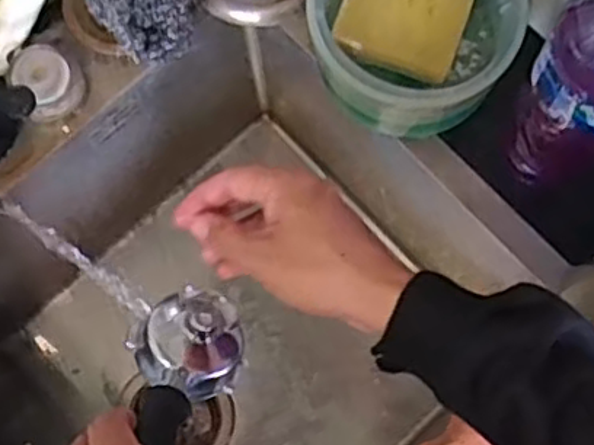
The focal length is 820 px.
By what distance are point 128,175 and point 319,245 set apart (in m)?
0.34

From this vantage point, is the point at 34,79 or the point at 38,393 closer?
the point at 34,79

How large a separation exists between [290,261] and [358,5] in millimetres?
195

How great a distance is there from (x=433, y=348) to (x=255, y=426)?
0.40 m

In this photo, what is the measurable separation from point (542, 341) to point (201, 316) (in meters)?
0.23

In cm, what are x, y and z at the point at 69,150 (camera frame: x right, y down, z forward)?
(-17.4, -5.4, 63.8)

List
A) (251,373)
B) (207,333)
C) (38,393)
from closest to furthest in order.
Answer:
(207,333) < (251,373) < (38,393)

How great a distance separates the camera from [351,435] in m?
0.76

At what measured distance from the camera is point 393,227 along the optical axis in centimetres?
75.7

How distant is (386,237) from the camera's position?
2.552ft

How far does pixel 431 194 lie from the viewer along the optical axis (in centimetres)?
62.1

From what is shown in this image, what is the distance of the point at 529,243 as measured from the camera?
574 millimetres

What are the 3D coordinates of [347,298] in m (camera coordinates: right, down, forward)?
(0.027, 0.041, 0.431)

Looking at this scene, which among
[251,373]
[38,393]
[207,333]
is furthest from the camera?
[38,393]

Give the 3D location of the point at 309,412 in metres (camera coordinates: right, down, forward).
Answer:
(0.012, 0.180, 0.765)

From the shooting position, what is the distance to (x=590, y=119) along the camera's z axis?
0.45 metres

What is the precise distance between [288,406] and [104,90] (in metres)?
0.33

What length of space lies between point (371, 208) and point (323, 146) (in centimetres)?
7.3

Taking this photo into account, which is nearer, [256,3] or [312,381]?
[256,3]

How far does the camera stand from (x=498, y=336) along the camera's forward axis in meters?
0.38

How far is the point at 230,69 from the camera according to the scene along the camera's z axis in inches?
28.03

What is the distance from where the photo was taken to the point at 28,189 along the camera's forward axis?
628 mm

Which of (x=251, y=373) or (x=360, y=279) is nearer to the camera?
(x=360, y=279)
